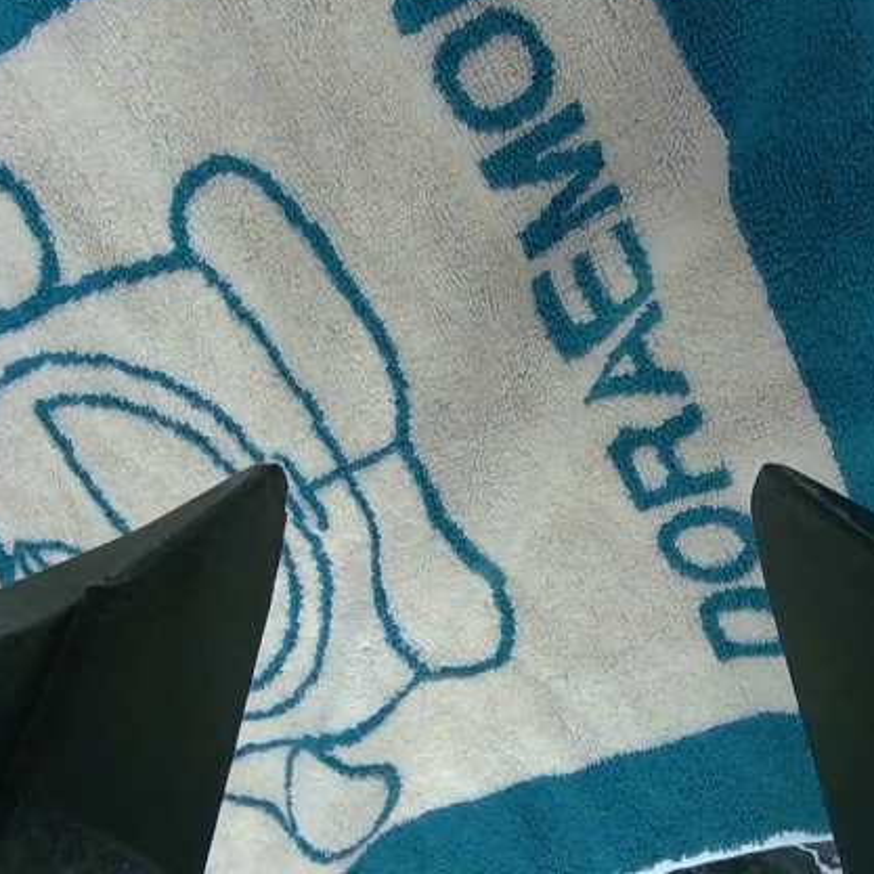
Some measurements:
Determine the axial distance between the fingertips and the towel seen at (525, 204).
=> 73 mm more.
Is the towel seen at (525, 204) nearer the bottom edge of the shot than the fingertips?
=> No.
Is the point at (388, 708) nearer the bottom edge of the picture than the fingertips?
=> Yes.
